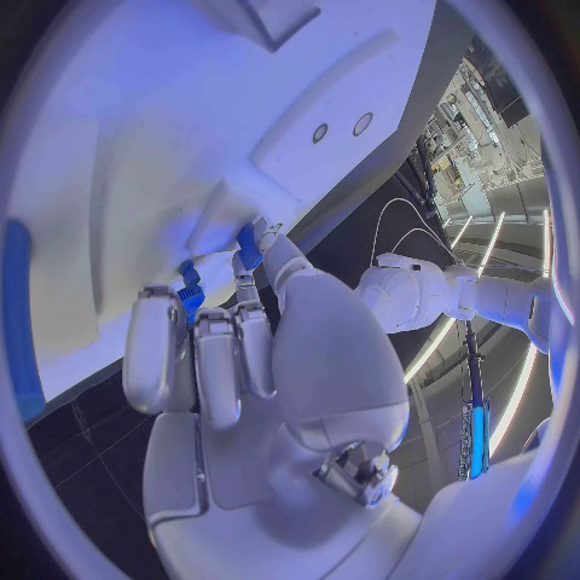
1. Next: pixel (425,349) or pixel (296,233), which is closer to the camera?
Pixel (296,233)
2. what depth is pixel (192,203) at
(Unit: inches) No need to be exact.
Approx. 3 inches
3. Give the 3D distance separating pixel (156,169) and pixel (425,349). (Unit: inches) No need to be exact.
Approx. 112 inches
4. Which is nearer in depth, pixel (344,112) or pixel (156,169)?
Pixel (156,169)
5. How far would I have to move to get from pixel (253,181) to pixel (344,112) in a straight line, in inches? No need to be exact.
Approx. 3 inches
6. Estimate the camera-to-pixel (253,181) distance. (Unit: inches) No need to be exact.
Approx. 4 inches
